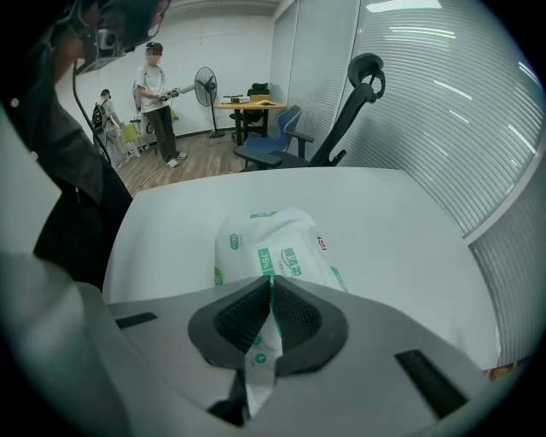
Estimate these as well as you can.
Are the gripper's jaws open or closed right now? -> The jaws look nearly closed, with only a narrow gap between their tips.
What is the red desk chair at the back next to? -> The chair is blue, not red; it's by a wooden desk.
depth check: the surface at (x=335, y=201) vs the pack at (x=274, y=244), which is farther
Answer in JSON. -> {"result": "surface at (x=335, y=201)"}
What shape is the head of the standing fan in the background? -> The fan's head is round.
